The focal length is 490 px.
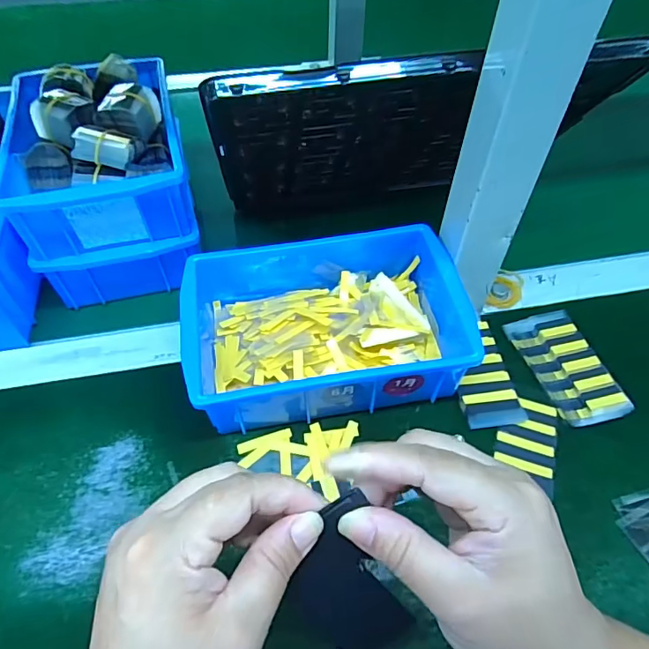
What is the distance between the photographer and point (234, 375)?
367 mm

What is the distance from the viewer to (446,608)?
7.18 inches

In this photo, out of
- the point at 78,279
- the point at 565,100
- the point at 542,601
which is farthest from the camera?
the point at 78,279

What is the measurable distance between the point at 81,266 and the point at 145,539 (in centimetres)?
29.0

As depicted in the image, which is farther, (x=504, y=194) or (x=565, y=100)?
(x=504, y=194)

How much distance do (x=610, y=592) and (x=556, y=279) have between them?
0.263 meters

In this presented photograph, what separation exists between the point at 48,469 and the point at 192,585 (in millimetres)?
229

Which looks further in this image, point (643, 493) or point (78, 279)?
point (78, 279)

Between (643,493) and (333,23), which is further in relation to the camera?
(333,23)

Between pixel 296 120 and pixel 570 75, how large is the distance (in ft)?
0.551

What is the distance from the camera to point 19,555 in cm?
30.9

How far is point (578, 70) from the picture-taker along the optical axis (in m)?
0.265

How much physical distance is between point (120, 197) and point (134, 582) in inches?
11.05

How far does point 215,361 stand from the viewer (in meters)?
0.382

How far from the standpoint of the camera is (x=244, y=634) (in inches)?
6.68

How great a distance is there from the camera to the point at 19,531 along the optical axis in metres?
0.318

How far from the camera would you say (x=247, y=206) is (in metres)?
0.514

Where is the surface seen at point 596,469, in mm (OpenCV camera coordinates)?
(191, 102, 345)

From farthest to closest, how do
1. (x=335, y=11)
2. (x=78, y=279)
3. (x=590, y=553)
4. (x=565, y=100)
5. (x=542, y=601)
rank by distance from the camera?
(x=335, y=11)
(x=78, y=279)
(x=590, y=553)
(x=565, y=100)
(x=542, y=601)

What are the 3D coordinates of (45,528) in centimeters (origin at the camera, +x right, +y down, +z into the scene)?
(-18.1, 13.3, 32.0)

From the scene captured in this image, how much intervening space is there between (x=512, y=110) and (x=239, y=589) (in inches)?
10.83

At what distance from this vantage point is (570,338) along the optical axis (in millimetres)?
399

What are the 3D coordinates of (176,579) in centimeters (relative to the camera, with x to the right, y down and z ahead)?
(-5.0, 8.7, 16.7)
